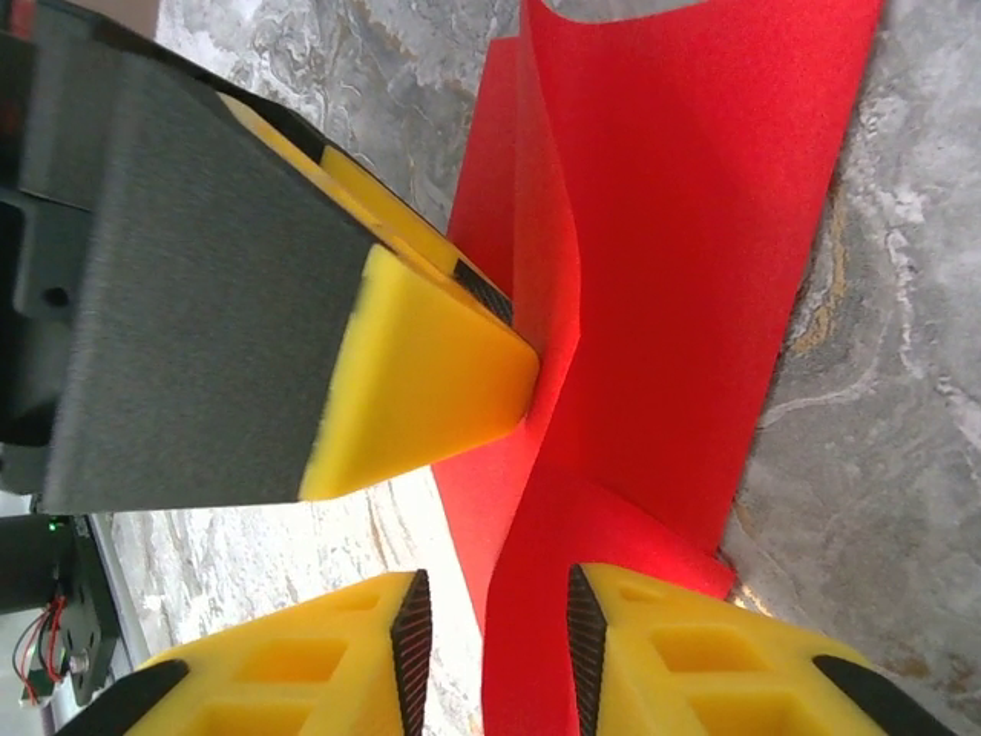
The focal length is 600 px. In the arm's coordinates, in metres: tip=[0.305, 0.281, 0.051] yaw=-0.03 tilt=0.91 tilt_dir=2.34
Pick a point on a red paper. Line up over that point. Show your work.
Red paper: pixel (672, 138)
Spot straight below the gripper: (619, 563)
Offset right in the picture ~ 0.019 m
Offset up in the picture ~ 0.083 m
Picture right, in the arm's axes = (cos(yaw), sin(yaw)) = (cos(-0.03), sin(-0.03)) = (1.000, -0.030)
Picture up, in the arm's axes = (-sin(yaw), cos(yaw)) = (0.030, 1.000)
Move = offset right * picture right + offset up * picture up = 0.019 * (1.000, -0.030) + 0.083 * (0.030, 1.000) = (0.021, 0.082) m
Target = tip + move = (0.305, 0.281) + (0.021, 0.082) = (0.326, 0.363) m
Length of the move = sqrt(0.021**2 + 0.082**2) = 0.085 m
Already lined up (within 0.02 m)? 0.085 >= 0.02, so no
